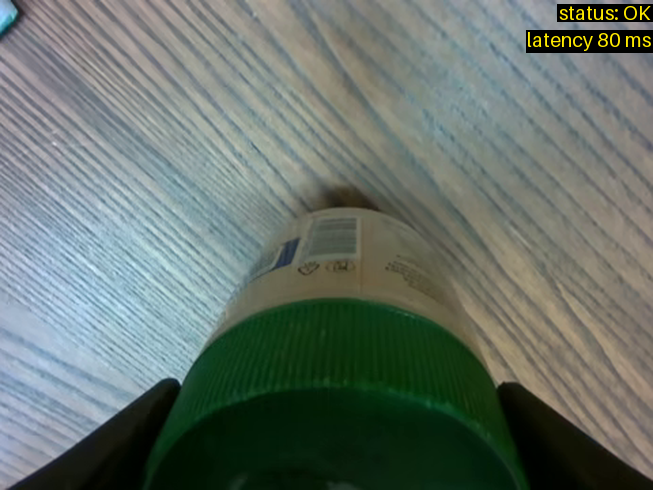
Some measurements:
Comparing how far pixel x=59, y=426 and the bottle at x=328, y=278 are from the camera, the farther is pixel x=59, y=426.
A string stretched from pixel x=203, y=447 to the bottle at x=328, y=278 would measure 3.7 cm.
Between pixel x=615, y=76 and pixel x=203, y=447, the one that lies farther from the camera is pixel x=615, y=76.
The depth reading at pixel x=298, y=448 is 6.5 cm.
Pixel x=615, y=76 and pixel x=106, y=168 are 18.4 cm apart.
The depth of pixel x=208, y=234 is 17.3 cm.
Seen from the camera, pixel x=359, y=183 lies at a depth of 16.3 cm.
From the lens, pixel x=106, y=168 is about 16.7 cm away.
